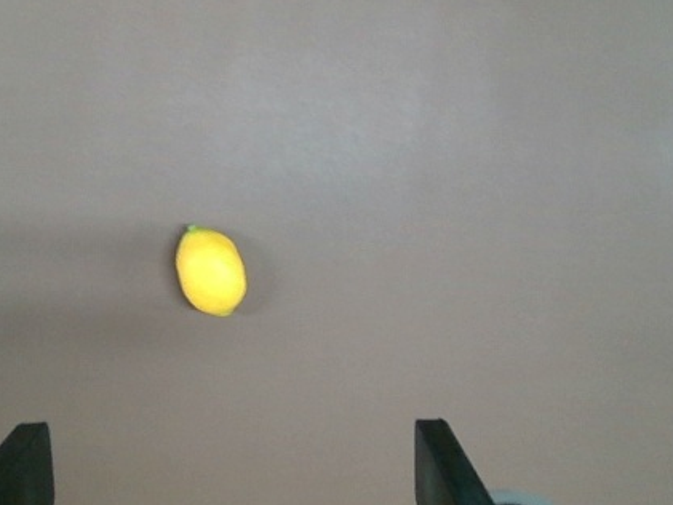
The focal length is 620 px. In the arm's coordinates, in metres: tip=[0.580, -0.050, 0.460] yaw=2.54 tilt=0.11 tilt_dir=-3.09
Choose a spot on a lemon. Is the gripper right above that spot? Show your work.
Lemon: pixel (210, 264)
Going straight down, the gripper lands at: (220, 247)
Error right in the image: about -0.010 m
Error up in the image: about -0.014 m
Image right, in the arm's axes = (cos(yaw), sin(yaw)) = (cos(2.54), sin(2.54)) = (-0.824, 0.566)
Image up, in the arm's axes = (-sin(yaw), cos(yaw)) = (-0.566, -0.824)
Move = error right * image right + error up * image up = -0.010 * (-0.824, 0.566) + (-0.014) * (-0.566, -0.824) = (0.016, 0.006) m
Goal = tip + move = (0.580, -0.050) + (0.016, 0.006) = (0.596, -0.044) m
Length of the move = sqrt(0.016^2 + 0.006^2) = 0.017 m
Lined up (within 0.02 m)? 0.017 < 0.02, so yes
